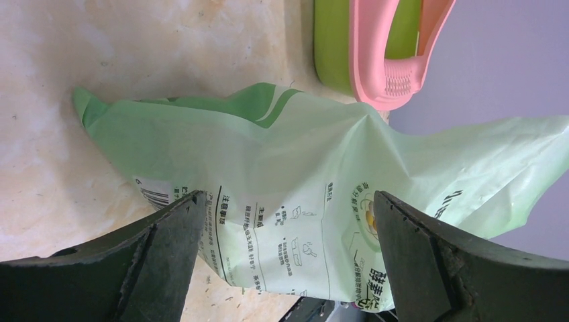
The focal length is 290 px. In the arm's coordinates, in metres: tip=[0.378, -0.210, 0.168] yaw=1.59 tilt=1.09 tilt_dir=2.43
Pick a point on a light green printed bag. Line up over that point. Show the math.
Light green printed bag: at (289, 154)
Spot straight below the gripper: (251, 190)
Offset right in the picture ≈ 0.015 m
Offset up in the picture ≈ 0.020 m
Picture right, in the arm's axes = (cos(yaw), sin(yaw)) = (cos(1.59), sin(1.59)) = (-0.019, 1.000)
Picture up, in the arm's axes = (-sin(yaw), cos(yaw)) = (-1.000, -0.019)
Move = offset right × picture right + offset up × picture up = 0.015 × (-0.019, 1.000) + 0.020 × (-1.000, -0.019) = (-0.020, 0.015) m
Goal = tip + move = (0.378, -0.210) + (-0.020, 0.015) = (0.358, -0.195) m
Length of the move = √((-0.020)² + 0.015²) = 0.025 m
Lined up to begin with (within 0.02 m)? 0.025 ≥ 0.02, so no
